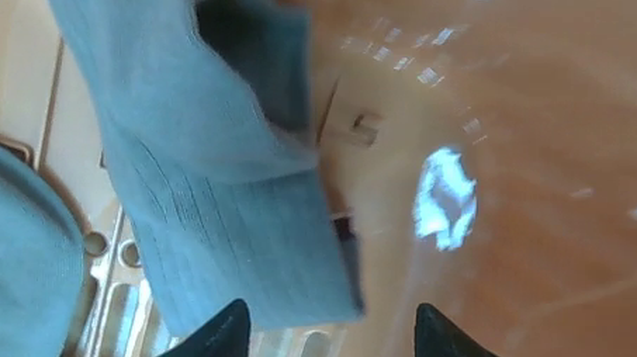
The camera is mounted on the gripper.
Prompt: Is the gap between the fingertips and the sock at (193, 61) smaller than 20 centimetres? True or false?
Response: True.

